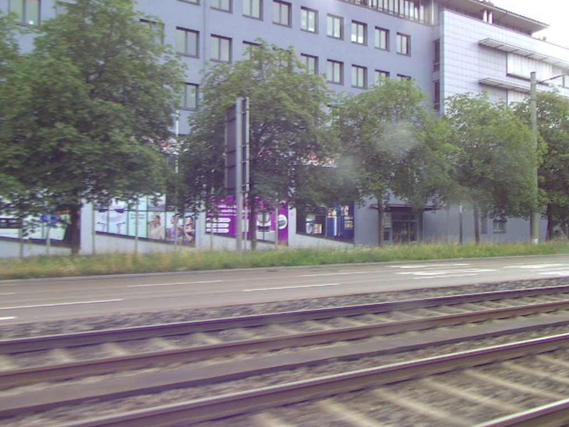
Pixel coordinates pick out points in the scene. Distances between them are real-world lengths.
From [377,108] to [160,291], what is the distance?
2242 cm

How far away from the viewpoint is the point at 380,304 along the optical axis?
33.3 ft

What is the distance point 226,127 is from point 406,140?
10377 mm

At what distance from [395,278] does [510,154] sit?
22534mm

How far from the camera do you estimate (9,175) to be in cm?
1806

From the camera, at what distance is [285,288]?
11.8m

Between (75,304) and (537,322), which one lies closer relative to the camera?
(537,322)

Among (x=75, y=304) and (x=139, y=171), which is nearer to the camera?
(x=75, y=304)

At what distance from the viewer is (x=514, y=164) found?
116 ft

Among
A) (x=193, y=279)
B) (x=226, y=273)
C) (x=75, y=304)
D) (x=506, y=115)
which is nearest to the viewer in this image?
(x=75, y=304)

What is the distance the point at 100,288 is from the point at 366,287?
20.3 ft

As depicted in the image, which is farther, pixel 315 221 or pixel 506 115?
pixel 315 221

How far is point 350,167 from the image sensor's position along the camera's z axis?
28427 millimetres

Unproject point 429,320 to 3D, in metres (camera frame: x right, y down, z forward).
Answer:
(2.10, 1.51, 8.31)

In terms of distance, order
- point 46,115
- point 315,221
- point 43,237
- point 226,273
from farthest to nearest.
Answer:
point 315,221
point 43,237
point 46,115
point 226,273

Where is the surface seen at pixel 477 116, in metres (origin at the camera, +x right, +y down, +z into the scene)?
(11.88, -5.80, 35.33)

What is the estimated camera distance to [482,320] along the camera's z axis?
772cm

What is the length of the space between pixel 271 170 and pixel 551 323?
18.6 meters

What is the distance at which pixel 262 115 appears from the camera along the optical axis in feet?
81.7

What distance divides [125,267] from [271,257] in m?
6.07

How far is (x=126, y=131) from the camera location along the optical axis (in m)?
20.3

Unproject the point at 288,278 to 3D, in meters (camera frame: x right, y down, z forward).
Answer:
(0.09, 1.64, 14.62)

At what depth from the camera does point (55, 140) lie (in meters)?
19.9
